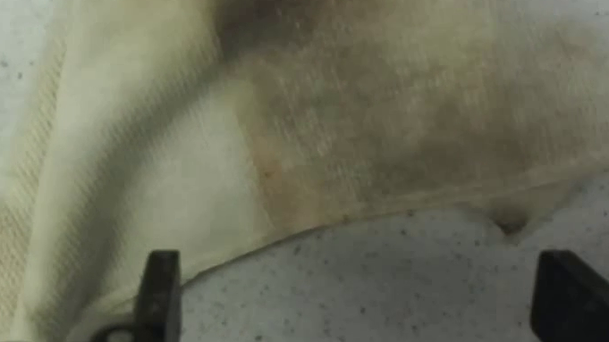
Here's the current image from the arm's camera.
Question: Estimate, in the real 3D scene, the distance from the towel @ (367, 79) to point (373, 153). Give it in centimeters. Use a full sentence.
Answer: The real-world distance between the towel @ (367, 79) and point (373, 153) is approximately 2.3 cm.

Question: Which one is farther, camera-wise: point (448, 193) or point (178, 12)? Use a full sentence.
Answer: In terms of distance to the camera, between point (448, 193) and point (178, 12) the larger belongs to point (448, 193).

Question: What's the length of the vector from point (17, 111) to point (515, 290)? Give it in centimeters. Use a full sentence.
Answer: The distance separating point (17, 111) and point (515, 290) is roughly 18.2 cm.

Question: Calculate the distance from point (422, 337) to point (32, 224). Give it in centimeters. Use a full sentence.
Answer: The straight-line distance between point (422, 337) and point (32, 224) is 14.2 cm.

Question: Using depth, how far is point (178, 12) from point (448, 193)? Give it in centimeters. Use a full sentence.
Answer: The distance from point (178, 12) to point (448, 193) is 10.3 cm.

Question: Are the camera and point (17, 111) separated by more than 8.9 cm? Write 1 for yes and 0 for no.
Answer: 1

Question: Compare point (515, 290) with point (32, 224): which one is closer to the camera? Use a full sentence.
Answer: Between point (515, 290) and point (32, 224), the lens is nearest to point (32, 224).

